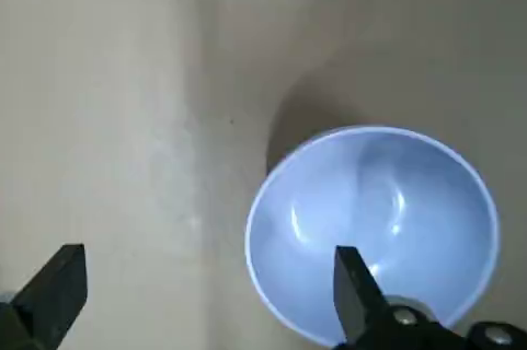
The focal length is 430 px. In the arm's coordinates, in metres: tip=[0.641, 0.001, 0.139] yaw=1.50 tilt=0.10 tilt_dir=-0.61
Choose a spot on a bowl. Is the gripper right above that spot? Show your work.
Bowl: pixel (388, 191)
Where the gripper would land: (236, 149)
Error right in the image ≈ 0.097 m
Error up in the image ≈ -0.021 m
Image right, in the arm's axes = (cos(yaw), sin(yaw)) = (cos(1.50), sin(1.50)) = (0.071, 0.997)
Image up, in the arm's axes = (-sin(yaw), cos(yaw)) = (-0.997, 0.071)
Move = error right × image right + error up × image up = 0.097 × (0.071, 0.997) + (-0.021) × (-0.997, 0.071) = (0.028, 0.095) m
Goal = tip + move = (0.641, 0.001) + (0.028, 0.095) = (0.669, 0.096) m
Length of the move = √(0.028² + 0.095²) = 0.099 m
Lined up (within 0.02 m)? 0.099 ≥ 0.02, so no
